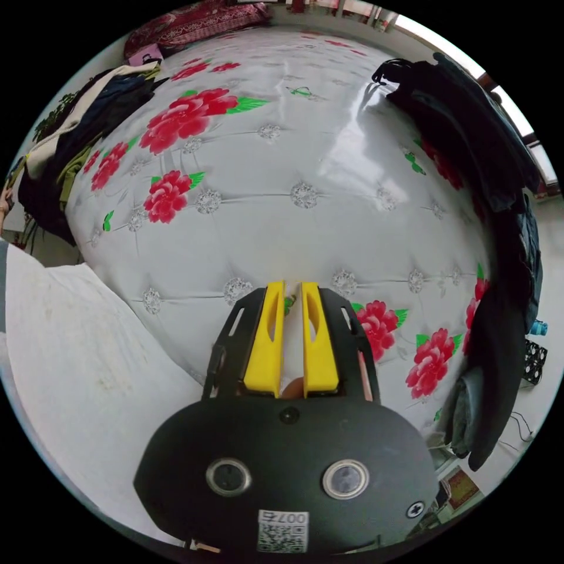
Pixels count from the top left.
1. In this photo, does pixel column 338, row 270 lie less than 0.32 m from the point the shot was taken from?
yes
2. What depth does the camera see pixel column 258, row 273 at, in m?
0.166 m
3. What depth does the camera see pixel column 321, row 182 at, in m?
0.165 m
